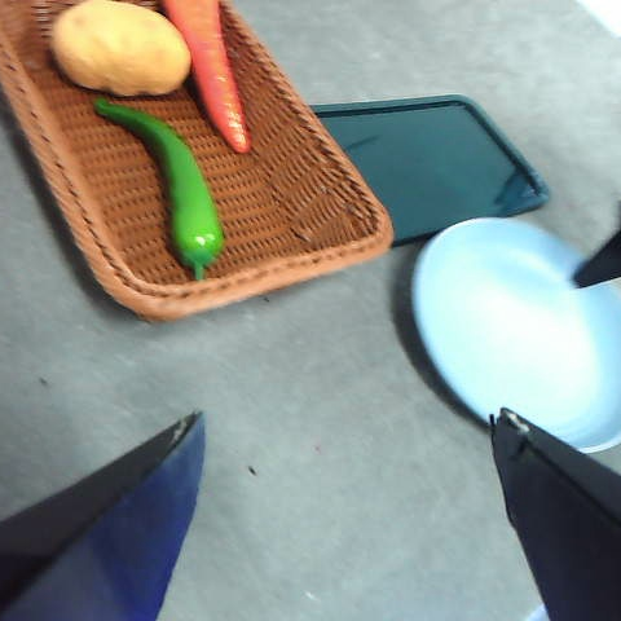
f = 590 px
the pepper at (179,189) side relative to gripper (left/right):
left
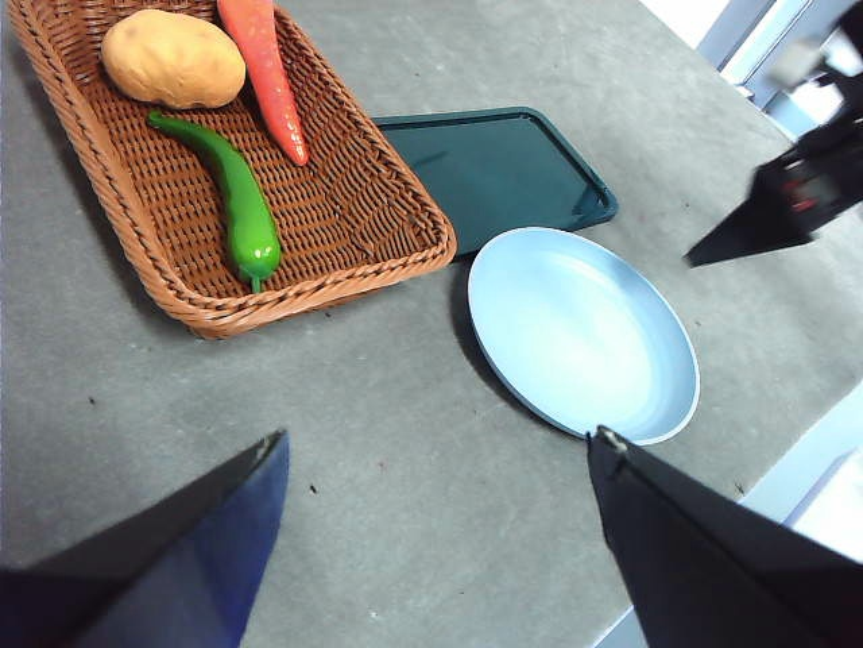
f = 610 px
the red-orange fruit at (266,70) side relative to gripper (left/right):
left
